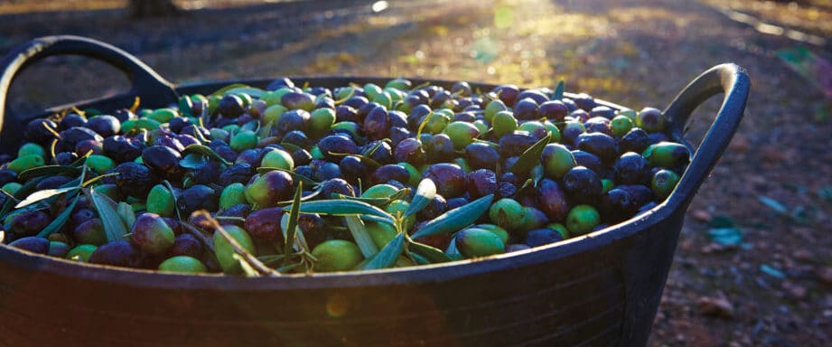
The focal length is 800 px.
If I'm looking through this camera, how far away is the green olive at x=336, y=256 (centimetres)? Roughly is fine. 35 cm
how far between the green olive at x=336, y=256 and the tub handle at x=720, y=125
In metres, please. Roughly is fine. 0.19 m
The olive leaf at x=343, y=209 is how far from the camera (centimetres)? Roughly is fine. 36 cm
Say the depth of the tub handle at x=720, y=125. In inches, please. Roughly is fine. 15 in
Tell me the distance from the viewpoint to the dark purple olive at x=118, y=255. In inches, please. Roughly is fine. 14 in
